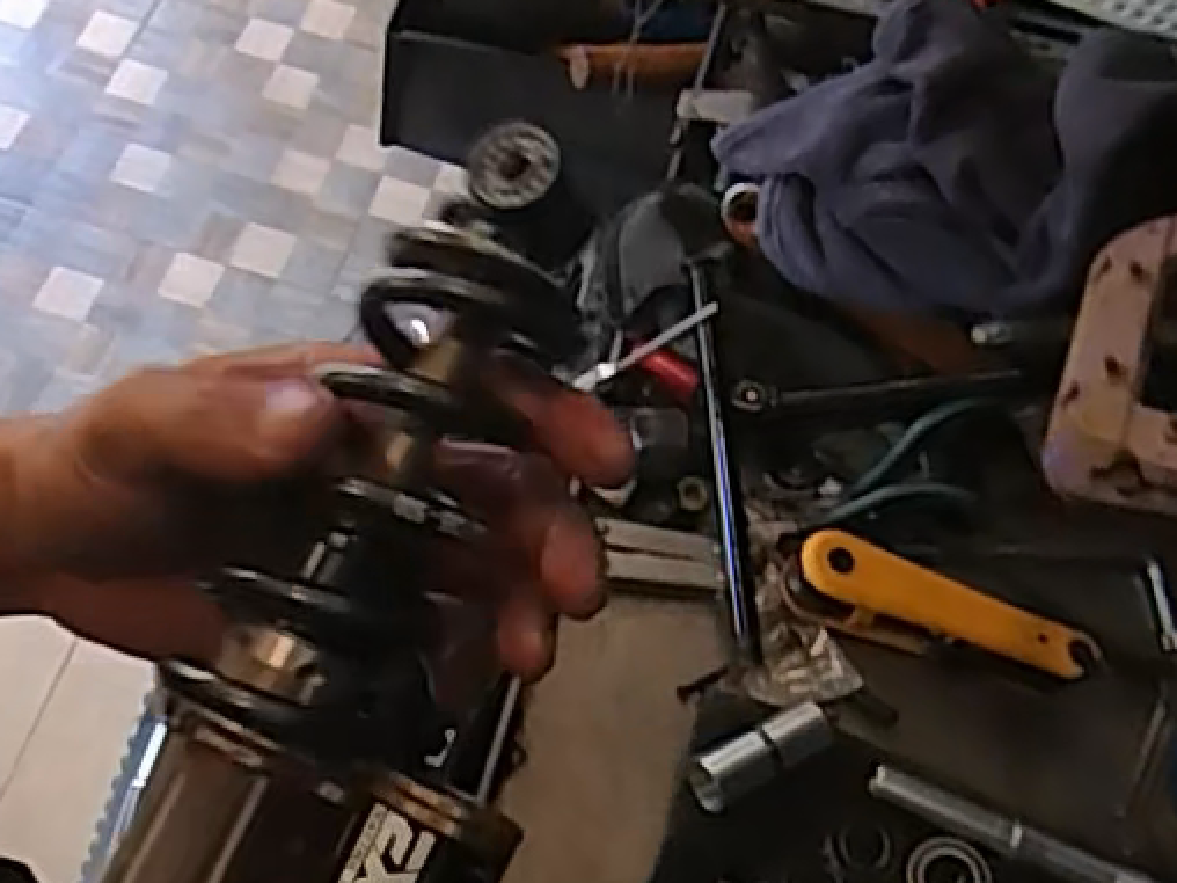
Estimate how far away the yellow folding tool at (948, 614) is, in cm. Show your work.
Opposite edges: (797, 557), (1082, 677)
Actual span across the line of sight ≈ 13.3 cm
Apparent span = √((1082 − 797)² + (677 − 557)²) = 309 px
Focal length ≈ 1290 px
Distance = focal length × actual span ÷ apparent span = 1290 × 13.3 ÷ 309 = 55.5 cm
